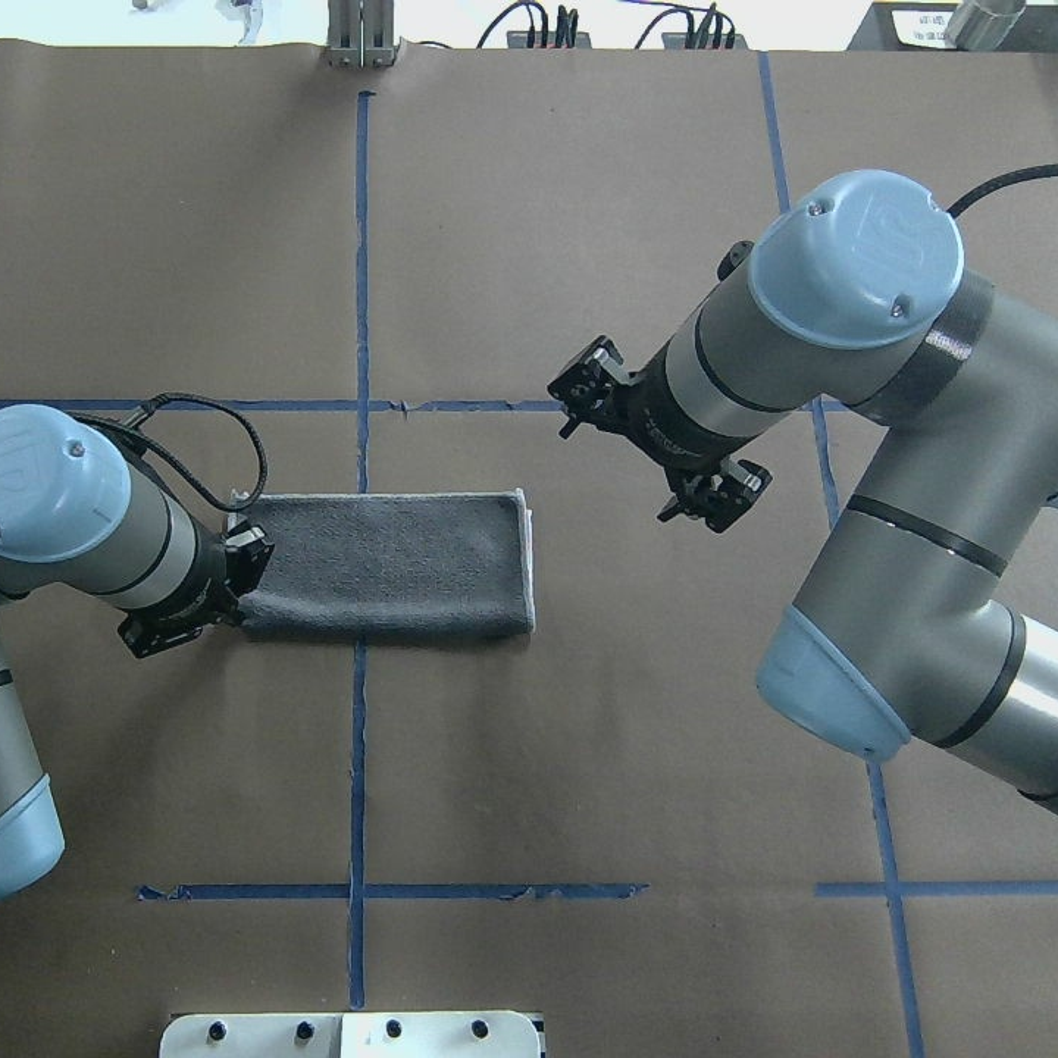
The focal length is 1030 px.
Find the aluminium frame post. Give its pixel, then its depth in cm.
(359, 33), 99.2 cm
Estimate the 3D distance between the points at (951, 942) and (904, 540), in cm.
44.4
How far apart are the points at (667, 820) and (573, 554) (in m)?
0.221
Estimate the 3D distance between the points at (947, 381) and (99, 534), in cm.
40.3
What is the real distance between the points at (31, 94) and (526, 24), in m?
0.540
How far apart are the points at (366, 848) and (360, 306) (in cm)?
47.0
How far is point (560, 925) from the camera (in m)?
0.748
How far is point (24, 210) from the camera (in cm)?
96.6
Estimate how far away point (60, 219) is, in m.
0.963
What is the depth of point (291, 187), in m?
0.979
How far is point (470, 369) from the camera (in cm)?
91.2
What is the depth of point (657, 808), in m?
0.782
